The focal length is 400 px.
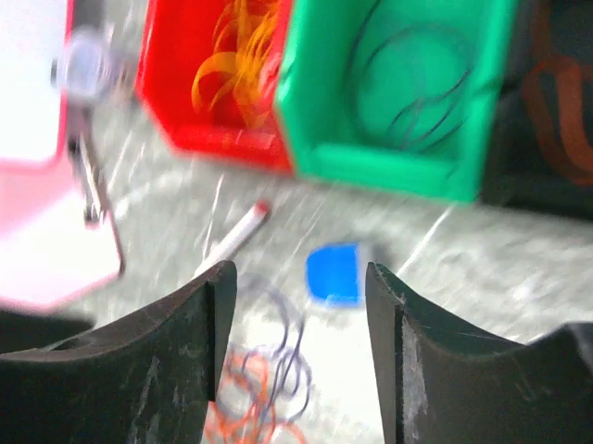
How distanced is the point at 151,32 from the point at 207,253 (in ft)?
0.599

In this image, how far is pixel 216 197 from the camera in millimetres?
362

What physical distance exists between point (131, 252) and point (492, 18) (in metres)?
0.364

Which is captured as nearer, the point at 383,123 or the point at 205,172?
the point at 383,123

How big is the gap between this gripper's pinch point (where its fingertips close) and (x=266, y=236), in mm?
191

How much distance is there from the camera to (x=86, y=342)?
76 mm

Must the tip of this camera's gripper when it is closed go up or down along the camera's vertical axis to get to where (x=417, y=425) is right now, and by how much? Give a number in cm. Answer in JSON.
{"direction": "down", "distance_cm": 2.1}

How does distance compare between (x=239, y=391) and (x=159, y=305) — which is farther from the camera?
(x=239, y=391)

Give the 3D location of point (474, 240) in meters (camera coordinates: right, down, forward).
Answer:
(0.120, 0.012, 0.265)

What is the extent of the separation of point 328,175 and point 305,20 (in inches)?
3.81

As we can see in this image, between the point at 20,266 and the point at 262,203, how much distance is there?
344 mm

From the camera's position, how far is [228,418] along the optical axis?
35.4cm

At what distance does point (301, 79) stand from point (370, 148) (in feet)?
0.254

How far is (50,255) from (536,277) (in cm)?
48.1

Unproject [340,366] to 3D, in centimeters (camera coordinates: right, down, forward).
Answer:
(3.4, 11.1, 30.7)

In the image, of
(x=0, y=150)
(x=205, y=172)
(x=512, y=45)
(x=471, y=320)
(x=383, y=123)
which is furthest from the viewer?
(x=0, y=150)

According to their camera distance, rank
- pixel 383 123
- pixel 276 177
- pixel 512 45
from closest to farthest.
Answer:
pixel 512 45
pixel 383 123
pixel 276 177

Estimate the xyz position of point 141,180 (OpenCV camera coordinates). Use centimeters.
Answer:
(-15.3, -4.1, 40.4)

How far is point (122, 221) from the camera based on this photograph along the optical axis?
1.362 feet

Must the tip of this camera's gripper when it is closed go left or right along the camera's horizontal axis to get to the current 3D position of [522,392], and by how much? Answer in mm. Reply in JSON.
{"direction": "right", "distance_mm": 23}

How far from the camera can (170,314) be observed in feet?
0.304

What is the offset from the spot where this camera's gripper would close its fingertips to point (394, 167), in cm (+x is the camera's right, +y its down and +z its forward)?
(5.9, -5.1, 9.5)

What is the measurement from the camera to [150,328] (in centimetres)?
8.4

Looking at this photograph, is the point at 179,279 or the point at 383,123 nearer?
the point at 383,123

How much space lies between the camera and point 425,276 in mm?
279

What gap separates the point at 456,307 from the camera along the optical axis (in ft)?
0.885

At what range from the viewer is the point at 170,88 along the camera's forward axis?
31.6 cm
